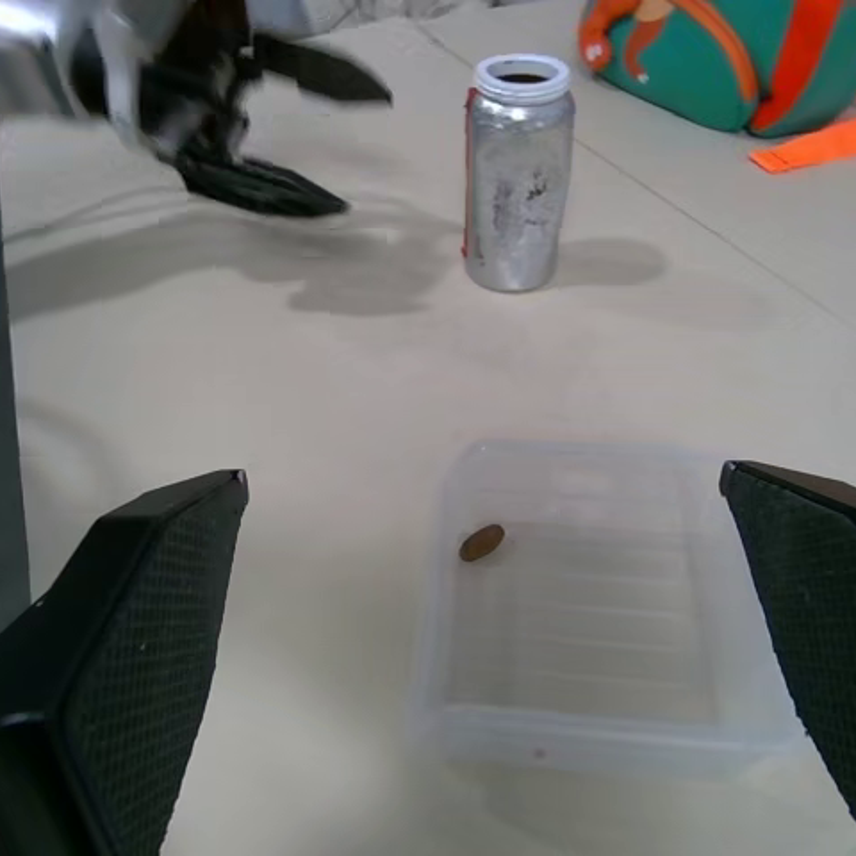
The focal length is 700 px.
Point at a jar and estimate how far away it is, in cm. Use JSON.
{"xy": [516, 173], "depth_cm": 33.3}
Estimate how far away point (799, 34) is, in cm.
43.1
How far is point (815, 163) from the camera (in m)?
0.46
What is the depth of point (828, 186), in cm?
44.0
